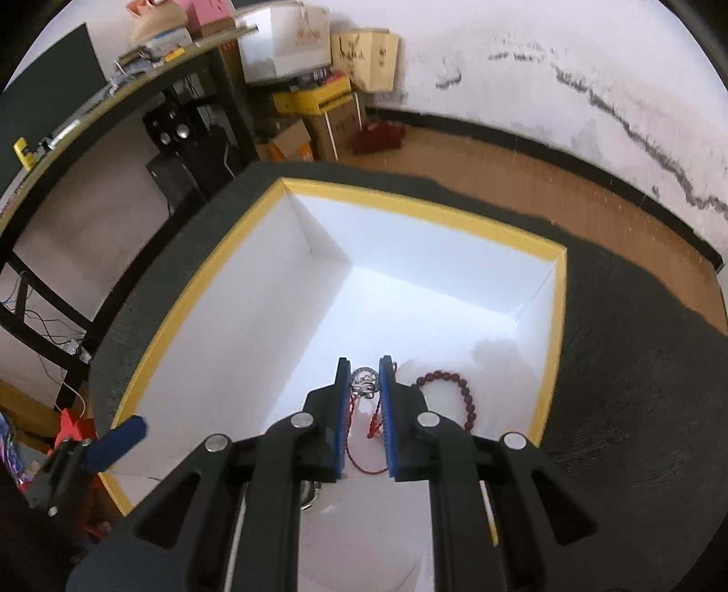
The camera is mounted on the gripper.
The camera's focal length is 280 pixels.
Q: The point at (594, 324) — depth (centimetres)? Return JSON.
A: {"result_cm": 22.8}
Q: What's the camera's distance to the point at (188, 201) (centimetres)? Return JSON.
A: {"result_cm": 90.1}
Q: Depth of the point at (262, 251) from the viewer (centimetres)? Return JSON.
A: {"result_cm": 24.0}
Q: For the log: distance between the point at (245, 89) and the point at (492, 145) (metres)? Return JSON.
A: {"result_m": 1.245}
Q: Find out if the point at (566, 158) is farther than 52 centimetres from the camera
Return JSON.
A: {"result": true}
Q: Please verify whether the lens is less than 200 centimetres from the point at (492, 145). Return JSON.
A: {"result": true}
